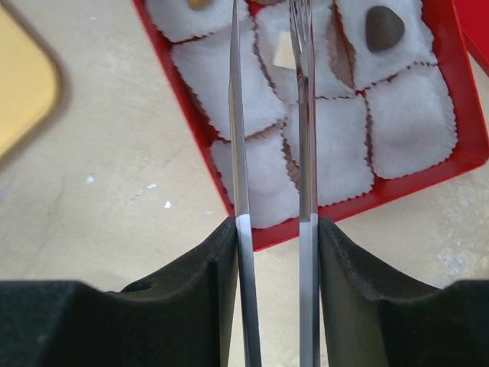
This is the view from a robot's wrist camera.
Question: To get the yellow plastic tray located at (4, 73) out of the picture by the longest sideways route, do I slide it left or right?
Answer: right

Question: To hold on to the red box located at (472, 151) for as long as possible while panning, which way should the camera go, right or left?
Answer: right

